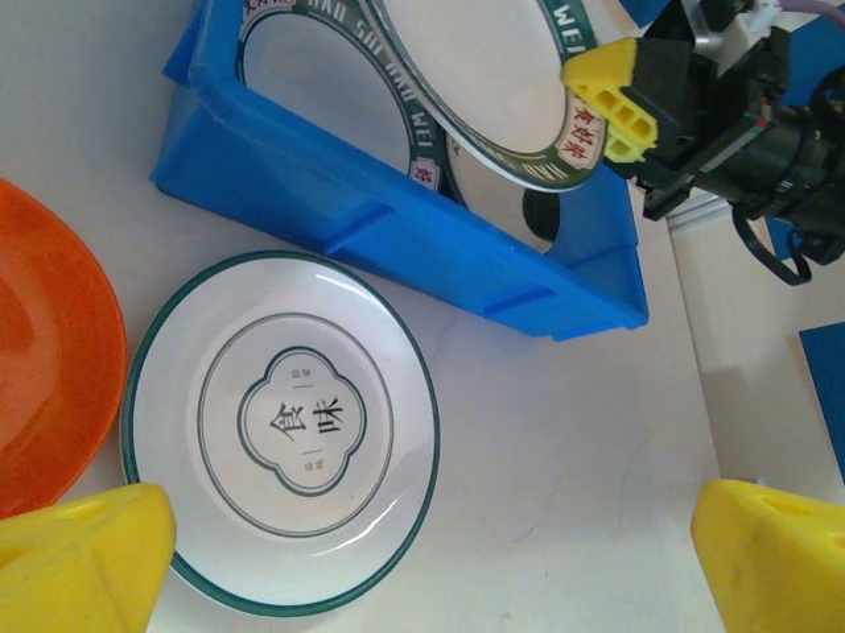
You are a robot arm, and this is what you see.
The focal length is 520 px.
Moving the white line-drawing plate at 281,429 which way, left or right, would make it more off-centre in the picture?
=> Left
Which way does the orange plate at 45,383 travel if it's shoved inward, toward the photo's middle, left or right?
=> Right
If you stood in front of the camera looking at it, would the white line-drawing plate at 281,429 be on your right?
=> Yes
